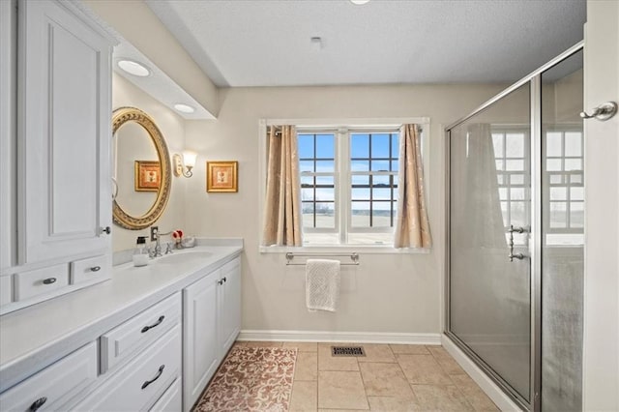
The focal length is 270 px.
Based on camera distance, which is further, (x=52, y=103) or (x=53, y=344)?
(x=52, y=103)

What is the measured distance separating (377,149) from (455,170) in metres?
0.74

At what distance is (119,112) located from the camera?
177 centimetres

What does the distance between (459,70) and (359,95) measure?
0.87 metres

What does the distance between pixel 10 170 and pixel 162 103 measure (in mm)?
1515

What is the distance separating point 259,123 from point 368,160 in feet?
3.72

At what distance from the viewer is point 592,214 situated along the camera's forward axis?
99cm

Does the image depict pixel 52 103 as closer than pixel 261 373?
Yes

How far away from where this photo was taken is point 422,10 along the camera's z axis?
1.62m

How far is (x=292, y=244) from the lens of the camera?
2.57 m

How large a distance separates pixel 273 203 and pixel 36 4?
6.22 ft

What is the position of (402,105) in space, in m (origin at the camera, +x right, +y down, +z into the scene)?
(0.90, -0.96, 2.62)

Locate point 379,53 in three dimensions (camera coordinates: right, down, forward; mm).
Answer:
(534, -1161, 2070)

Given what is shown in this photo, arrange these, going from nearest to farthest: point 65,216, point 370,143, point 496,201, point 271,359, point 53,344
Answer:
point 53,344 < point 65,216 < point 496,201 < point 271,359 < point 370,143

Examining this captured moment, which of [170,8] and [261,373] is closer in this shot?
[170,8]

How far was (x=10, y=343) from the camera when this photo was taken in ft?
2.47

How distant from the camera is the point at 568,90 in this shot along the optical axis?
138cm

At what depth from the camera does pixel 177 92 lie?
6.70 ft

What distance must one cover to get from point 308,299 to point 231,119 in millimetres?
1885

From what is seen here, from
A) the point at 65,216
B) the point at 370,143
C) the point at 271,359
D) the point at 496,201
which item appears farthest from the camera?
the point at 370,143

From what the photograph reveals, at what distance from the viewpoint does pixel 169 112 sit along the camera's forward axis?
2.40m

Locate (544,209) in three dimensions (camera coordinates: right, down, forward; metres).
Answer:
(1.30, 0.02, 1.50)

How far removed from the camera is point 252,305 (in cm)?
266
